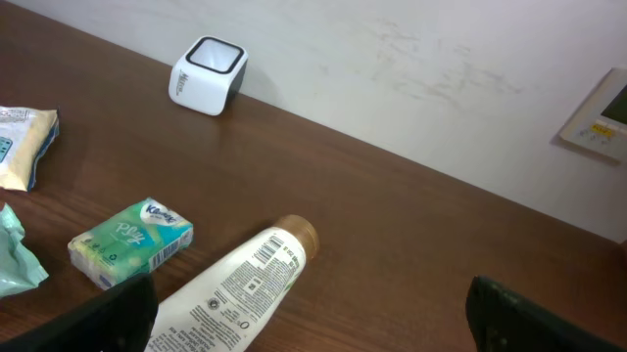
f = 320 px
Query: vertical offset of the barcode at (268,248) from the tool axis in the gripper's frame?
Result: Down by 0.088 m
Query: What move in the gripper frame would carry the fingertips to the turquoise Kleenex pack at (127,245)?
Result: Left by 0.137 m; down by 0.075 m; forward by 0.119 m
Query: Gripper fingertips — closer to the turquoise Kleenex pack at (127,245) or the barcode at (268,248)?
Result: The barcode
